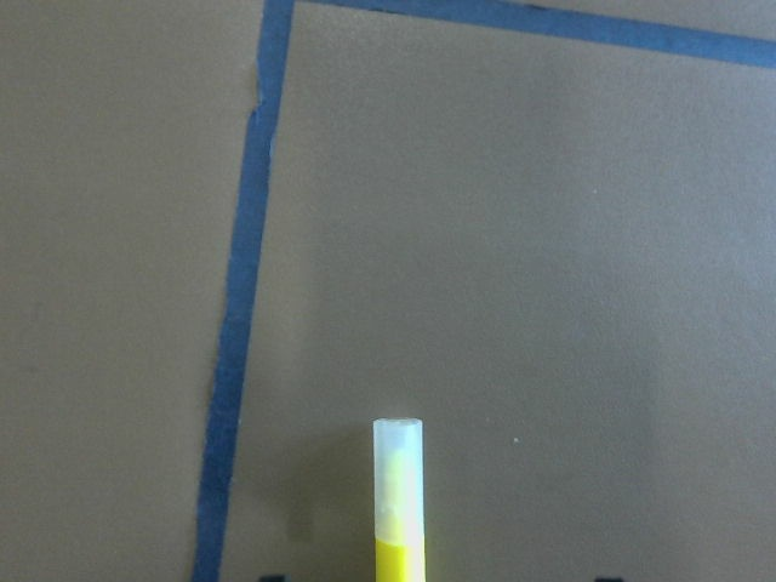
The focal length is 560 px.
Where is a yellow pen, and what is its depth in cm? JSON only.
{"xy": [400, 554], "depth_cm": 17.7}
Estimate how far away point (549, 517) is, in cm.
18.8
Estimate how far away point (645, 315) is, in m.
0.195
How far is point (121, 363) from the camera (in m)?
0.182
